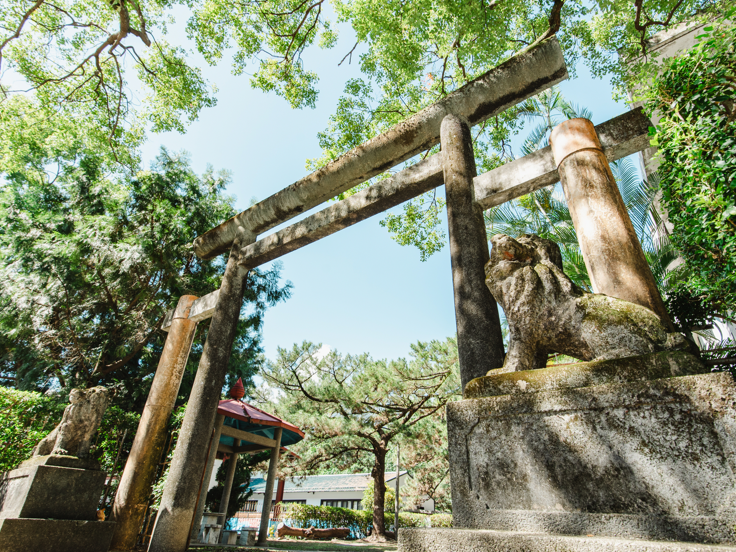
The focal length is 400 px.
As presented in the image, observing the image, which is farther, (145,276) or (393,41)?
(145,276)

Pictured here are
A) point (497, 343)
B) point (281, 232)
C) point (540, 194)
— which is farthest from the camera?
point (540, 194)

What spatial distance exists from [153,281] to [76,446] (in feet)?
20.2

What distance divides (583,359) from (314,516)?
20.8 m

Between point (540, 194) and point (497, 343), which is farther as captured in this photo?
point (540, 194)

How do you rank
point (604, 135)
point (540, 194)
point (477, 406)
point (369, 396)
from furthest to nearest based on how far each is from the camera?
point (369, 396)
point (540, 194)
point (604, 135)
point (477, 406)

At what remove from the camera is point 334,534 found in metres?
16.5

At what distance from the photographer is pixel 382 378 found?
1363cm

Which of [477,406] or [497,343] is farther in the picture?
[497,343]

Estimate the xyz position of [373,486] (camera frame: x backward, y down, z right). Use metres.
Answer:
(-20.03, 10.77, 0.28)

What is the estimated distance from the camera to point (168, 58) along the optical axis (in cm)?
936

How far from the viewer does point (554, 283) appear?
7.24ft

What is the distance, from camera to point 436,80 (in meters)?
9.12

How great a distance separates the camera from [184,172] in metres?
11.5

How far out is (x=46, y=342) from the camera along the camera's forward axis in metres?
8.93

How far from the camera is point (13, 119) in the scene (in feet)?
30.3

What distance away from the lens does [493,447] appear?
74.0 inches

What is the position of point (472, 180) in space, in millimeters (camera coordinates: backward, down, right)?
(-3854, -918, 1002)

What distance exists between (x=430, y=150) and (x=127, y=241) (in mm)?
7542

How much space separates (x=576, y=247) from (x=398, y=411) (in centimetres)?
851

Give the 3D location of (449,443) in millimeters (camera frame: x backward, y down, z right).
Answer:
(-1979, 844, 412)

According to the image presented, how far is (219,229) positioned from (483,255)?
16.0ft

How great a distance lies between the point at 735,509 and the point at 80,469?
5.72 metres
